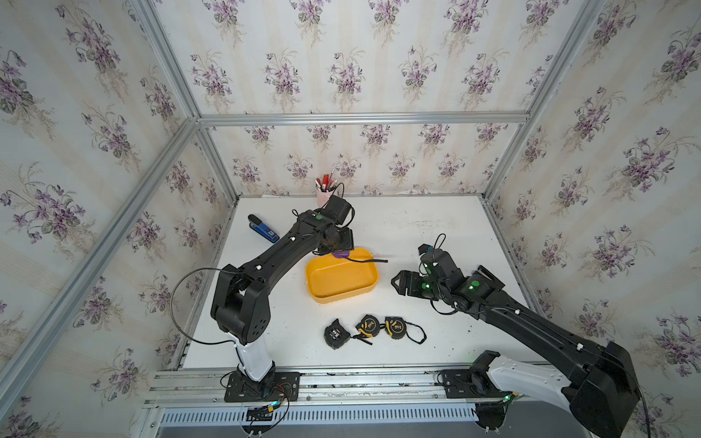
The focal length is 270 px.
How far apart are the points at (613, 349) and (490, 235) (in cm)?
72.6
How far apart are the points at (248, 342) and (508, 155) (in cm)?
113.3
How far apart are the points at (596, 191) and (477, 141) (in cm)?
44.1
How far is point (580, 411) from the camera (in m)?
0.434
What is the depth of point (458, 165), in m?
1.169
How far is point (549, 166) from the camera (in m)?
0.915
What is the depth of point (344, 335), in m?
0.804
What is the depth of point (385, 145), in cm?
108.7
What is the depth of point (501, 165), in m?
1.134
